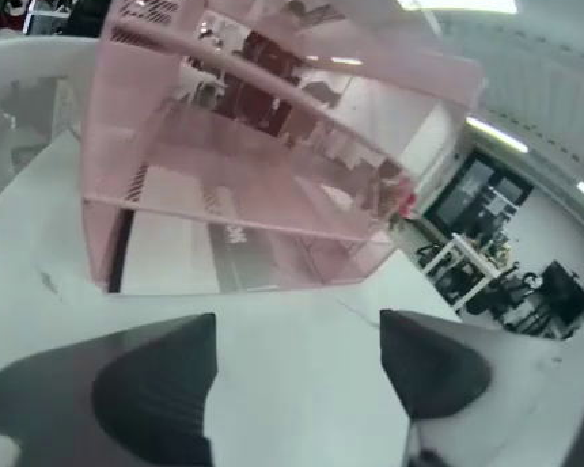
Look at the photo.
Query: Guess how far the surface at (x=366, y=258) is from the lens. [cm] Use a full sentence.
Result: Along the camera's viewing axis, the surface at (x=366, y=258) is 28.1cm out.
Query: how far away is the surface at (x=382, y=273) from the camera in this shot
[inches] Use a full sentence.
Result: From the lens, the surface at (x=382, y=273) is about 13.8in away.
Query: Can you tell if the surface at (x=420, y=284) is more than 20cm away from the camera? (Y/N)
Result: Y
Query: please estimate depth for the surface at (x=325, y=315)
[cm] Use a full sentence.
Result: The surface at (x=325, y=315) has a depth from the camera of 21.5cm.
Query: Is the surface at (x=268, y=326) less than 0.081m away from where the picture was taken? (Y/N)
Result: N
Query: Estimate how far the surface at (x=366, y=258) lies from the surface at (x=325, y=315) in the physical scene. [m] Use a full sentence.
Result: The distance of the surface at (x=325, y=315) from the surface at (x=366, y=258) is about 0.109m.
